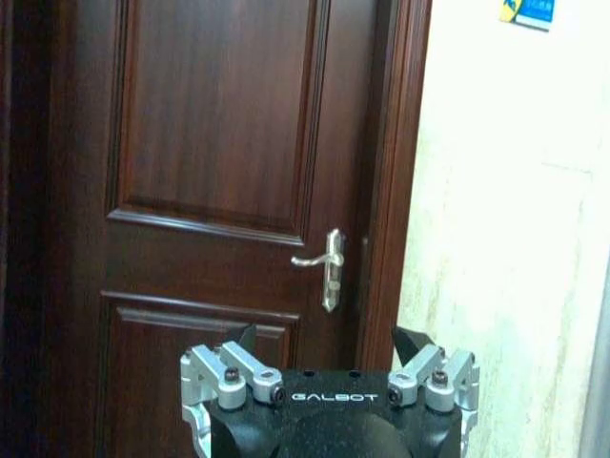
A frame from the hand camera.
At what distance from the camera does pixel (130,32) appear? A rough figure will do.
Answer: Pixel (130,32) sits about 660 mm away.
What depth would a depth sensor at the camera report for pixel (288,70)? A rough figure will do.
Answer: About 703 mm from the camera.
What's the z-distance of pixel (493,137) from the camera? A rough figure will do.
Answer: I'd estimate 668 mm.
Estimate how far from the lens pixel (298,178) is. A rough figure will do.
Answer: Looks like 721 mm.
depth of pixel (172,290)
A rough figure will do.
Answer: The depth is 700 mm.
